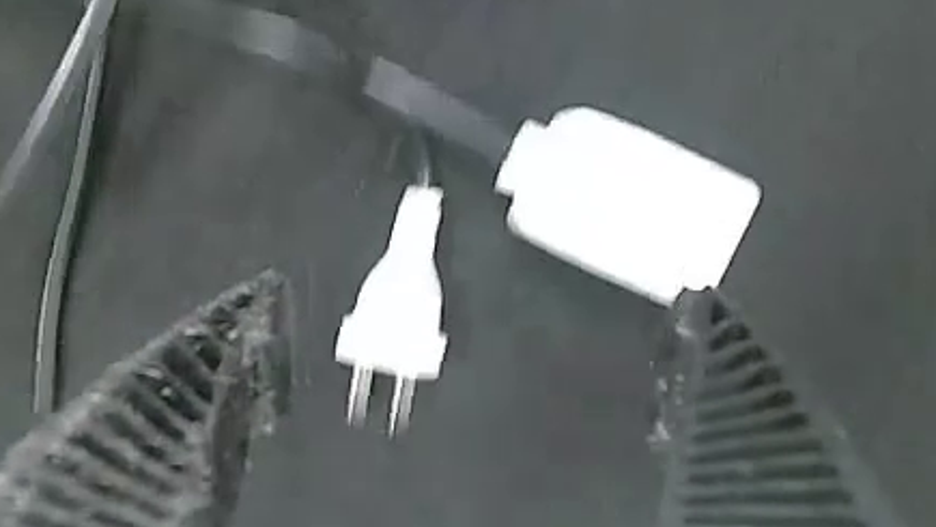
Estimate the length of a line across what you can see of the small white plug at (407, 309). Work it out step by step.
Real size ≈ 2.2 cm
Edges: (357, 293), (443, 321)
Size in pixels = √((443 − 357)² + (321 − 293)²) = 90 px
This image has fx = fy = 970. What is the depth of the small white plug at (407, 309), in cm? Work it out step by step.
Depth = focal length × real size / size in pixels = 970 × 2.2 / 90 = 23.7 cm
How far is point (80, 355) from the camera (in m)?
0.226
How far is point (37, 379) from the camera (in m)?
0.224
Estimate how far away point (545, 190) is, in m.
0.230
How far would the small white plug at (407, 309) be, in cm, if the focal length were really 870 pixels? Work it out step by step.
Depth = focal length × real size / size in pixels = 870 × 2.2 / 90 = 21.3 cm
